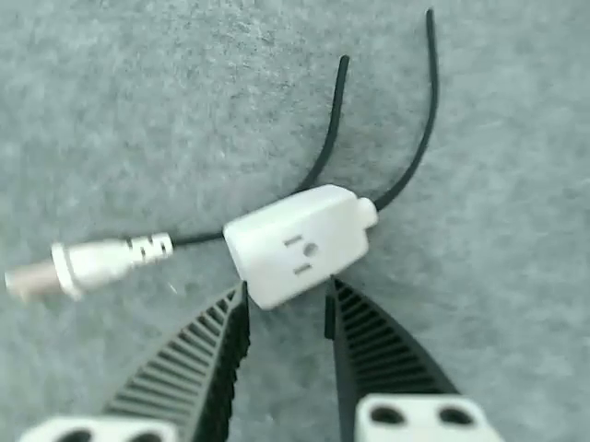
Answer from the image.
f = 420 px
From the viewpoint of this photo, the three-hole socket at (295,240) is 147 mm away.
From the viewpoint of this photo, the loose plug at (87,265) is 139 mm away.
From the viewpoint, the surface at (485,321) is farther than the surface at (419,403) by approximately 103 mm.
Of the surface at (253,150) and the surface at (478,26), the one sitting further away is the surface at (478,26).
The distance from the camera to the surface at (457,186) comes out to 193 mm.
